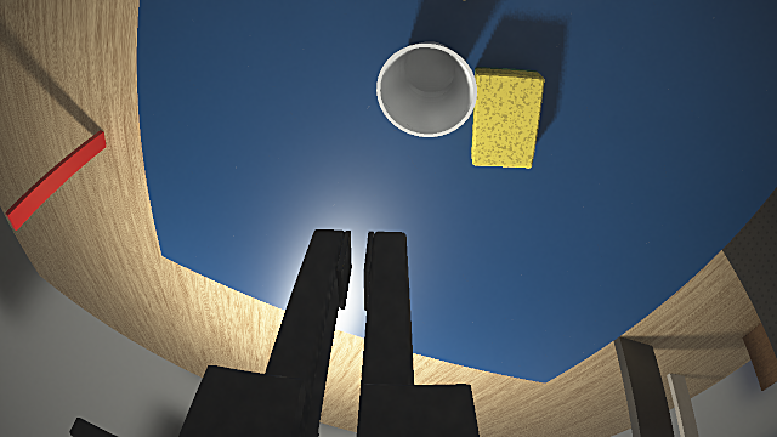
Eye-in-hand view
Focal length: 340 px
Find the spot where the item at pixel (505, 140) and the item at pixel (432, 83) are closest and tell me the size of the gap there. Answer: 13 mm.
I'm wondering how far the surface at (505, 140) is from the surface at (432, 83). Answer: 96 mm.
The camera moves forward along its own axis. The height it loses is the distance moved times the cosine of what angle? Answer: 41°.
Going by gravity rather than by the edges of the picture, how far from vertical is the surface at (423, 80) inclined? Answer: 90°.
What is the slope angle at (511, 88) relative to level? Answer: 0°.
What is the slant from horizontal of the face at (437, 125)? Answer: 81°.
